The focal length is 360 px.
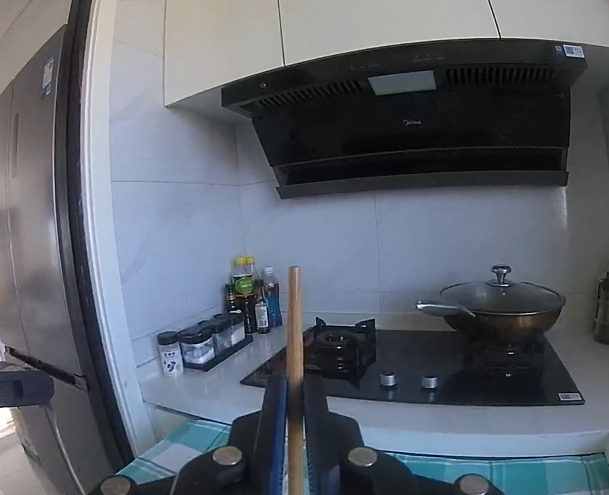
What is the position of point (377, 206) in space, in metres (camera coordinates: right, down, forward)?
(0.229, -0.132, 1.121)

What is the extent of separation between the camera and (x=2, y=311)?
1.088m

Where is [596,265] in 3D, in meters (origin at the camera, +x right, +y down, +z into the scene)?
(0.899, 0.023, 0.842)

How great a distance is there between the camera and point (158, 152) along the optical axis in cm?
91.5

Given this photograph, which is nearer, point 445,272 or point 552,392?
point 552,392

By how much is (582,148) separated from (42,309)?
5.647ft

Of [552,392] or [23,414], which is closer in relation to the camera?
[552,392]

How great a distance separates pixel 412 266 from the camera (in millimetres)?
1092

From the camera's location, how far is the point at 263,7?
0.786 m

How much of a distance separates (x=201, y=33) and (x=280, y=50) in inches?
10.90

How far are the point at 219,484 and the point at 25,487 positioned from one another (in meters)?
2.116

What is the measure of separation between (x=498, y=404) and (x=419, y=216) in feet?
2.089

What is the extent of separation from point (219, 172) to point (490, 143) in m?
0.845

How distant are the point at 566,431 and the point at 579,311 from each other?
612 mm

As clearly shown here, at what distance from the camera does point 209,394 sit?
2.408ft

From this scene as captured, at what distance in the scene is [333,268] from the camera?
119.4 centimetres

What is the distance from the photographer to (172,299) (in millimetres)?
944

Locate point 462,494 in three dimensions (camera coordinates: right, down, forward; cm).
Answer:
(3.4, 5.0, 5.7)

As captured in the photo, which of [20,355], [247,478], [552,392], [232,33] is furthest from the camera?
[20,355]

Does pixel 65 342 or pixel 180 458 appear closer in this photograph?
pixel 180 458

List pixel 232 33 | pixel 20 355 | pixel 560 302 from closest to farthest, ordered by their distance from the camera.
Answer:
pixel 560 302, pixel 232 33, pixel 20 355

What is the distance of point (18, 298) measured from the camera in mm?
971

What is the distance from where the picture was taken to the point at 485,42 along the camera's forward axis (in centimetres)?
61.1
